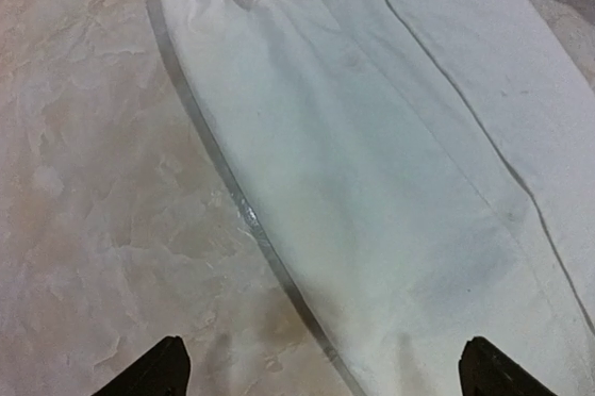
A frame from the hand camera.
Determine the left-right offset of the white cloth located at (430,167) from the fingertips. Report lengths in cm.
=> 6 cm to the right
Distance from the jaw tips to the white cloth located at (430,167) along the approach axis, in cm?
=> 12 cm
